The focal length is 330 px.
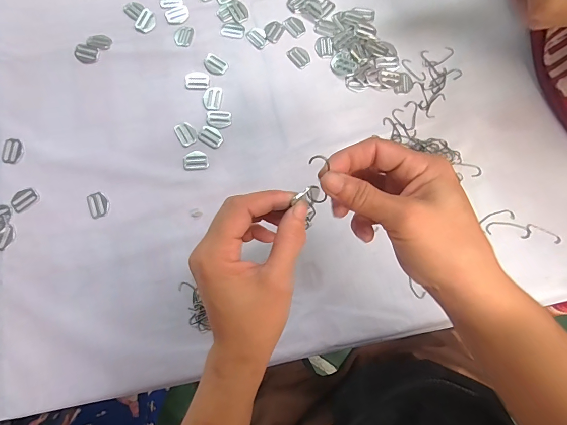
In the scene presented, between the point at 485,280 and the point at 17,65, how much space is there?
22.62 inches

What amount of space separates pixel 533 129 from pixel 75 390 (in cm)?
64.1

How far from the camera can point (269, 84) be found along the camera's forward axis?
452 millimetres

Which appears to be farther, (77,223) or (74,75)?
(74,75)

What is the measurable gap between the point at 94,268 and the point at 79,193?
0.097 m

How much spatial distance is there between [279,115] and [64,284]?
0.337 m

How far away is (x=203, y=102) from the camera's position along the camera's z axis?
44.3cm

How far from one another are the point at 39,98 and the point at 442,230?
49.9cm

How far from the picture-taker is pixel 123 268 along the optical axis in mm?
386

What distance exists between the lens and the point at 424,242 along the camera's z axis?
194 millimetres

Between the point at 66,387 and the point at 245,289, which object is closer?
the point at 245,289

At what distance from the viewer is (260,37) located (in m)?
0.465

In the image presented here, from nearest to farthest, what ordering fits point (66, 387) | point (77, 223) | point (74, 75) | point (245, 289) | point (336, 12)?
point (245, 289) < point (66, 387) < point (77, 223) < point (74, 75) < point (336, 12)

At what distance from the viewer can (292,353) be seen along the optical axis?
385 mm

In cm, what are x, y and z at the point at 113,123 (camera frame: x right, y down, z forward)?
(-22.6, -11.9, 42.8)

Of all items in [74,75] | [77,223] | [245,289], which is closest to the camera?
[245,289]

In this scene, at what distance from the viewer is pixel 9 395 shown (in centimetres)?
35.1

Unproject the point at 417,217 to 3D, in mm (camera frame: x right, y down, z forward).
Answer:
(76, 3, 193)

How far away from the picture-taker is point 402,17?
480 millimetres

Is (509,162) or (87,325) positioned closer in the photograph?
(87,325)

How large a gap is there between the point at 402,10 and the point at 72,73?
470mm

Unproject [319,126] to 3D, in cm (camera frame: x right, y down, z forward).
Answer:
(4.7, -11.6, 44.8)

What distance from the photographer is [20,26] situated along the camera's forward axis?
44.5 centimetres
